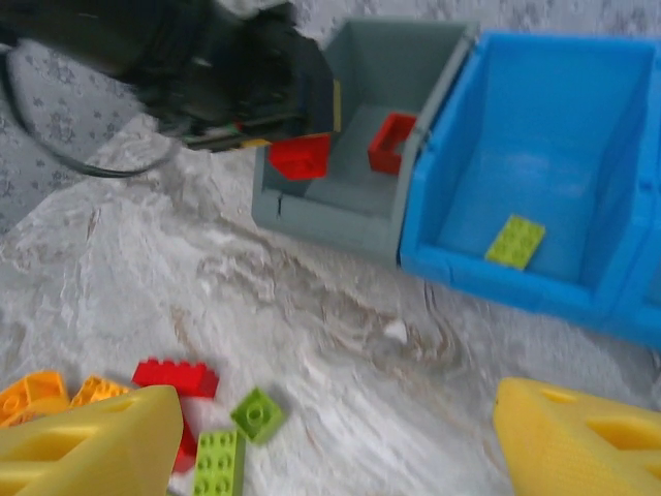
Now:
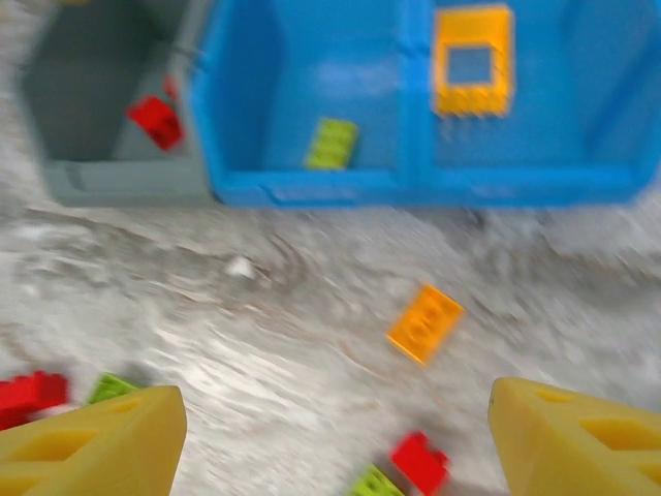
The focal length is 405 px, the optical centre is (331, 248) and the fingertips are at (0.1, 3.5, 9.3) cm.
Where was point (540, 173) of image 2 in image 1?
out of view
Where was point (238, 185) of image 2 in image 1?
[425, 258]
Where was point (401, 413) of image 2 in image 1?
out of view
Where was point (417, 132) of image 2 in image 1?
[634, 263]
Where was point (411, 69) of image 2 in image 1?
[651, 206]
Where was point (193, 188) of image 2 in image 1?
[381, 247]
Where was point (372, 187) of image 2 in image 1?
[558, 299]
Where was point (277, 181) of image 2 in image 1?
[464, 265]
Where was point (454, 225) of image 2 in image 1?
[633, 363]
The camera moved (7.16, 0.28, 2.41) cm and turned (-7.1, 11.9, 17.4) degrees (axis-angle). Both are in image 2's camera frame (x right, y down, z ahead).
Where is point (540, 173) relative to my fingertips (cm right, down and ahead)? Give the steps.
In image 1: out of view, so can't triangulate
Depth by eye: about 26.8 cm
Right of the camera: about 14.0 cm
Down from the camera: about -5.0 cm
From the fingertips = (right, down, depth) - fingertips = (14.0, -5.0, 26.8) - (0.1, 3.5, 9.3) = (13.9, -8.5, 17.5) cm
Between the fingers? no
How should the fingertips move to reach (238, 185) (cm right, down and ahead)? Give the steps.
In image 1: (425, 258)
Lens distortion: small
With the camera's turn undone = (425, 258) rotated by (7.1, -11.9, -17.4) degrees = (332, 193)
Disparity in x = 332 - 238 = 94 px
Pixels from centre = 332 - 331 = 1 px
Depth = (focal length * move right - pixels from centre * move ahead) / disparity = (405 * 7.16 - 1 * 2.41) / 94 = (2899.8 - 2.41) / 94 = 2897.39 / 94 = 30.8 cm
Right of the camera = (x - centre x) * depth / focal length = (238 - 331) * 30.8 / 405 = -7.1 cm
Down from the camera = (y - centre y) * depth / focal length = (185 - 248) * 30.8 / 405 = -4.8 cm
From the fingertips = (right, down, depth) - fingertips = (-7.1, -4.8, 30.8) - (0.1, 3.5, 9.3) = (-7.2, -8.3, 21.5) cm
Between the fingers? no
